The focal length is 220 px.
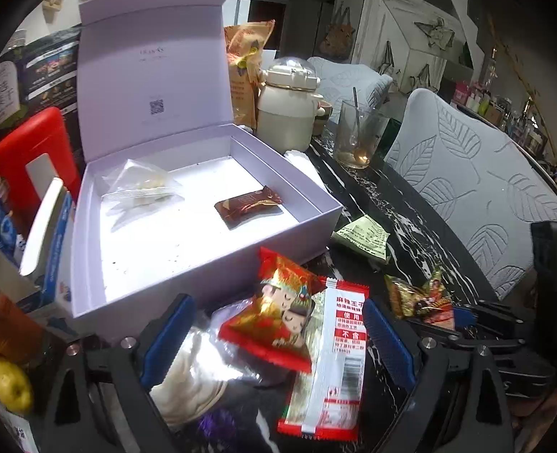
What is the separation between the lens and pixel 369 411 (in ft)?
0.367

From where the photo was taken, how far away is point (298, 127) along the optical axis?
31.6 centimetres

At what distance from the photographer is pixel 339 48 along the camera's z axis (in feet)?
5.024

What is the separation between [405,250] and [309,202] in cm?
13.8

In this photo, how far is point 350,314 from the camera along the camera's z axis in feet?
0.539

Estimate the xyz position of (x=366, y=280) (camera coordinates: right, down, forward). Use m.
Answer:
(0.087, 0.053, 0.202)

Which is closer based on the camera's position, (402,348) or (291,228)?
(402,348)

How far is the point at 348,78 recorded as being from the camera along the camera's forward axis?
587 mm

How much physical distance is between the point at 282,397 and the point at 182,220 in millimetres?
194

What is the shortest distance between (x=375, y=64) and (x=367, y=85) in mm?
1521

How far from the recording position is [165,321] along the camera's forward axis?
8.0 cm

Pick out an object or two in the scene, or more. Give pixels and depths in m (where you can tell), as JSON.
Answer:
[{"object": "cream kettle", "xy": [288, 113], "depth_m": 0.294}, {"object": "brown candy bar", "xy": [247, 207], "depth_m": 0.231}, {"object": "glass", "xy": [358, 135]}, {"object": "clear pouch", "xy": [141, 189]}, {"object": "red cartoon candy bag", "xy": [277, 315], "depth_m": 0.106}, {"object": "open lilac box", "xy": [324, 203], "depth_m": 0.202}]

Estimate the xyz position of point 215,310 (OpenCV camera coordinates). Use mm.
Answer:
(-45, 60, 144)

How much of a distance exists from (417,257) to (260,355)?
9.00 inches

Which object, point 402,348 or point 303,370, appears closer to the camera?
point 402,348

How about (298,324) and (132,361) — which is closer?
(132,361)

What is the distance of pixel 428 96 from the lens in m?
0.338

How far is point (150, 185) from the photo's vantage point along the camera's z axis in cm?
22.1
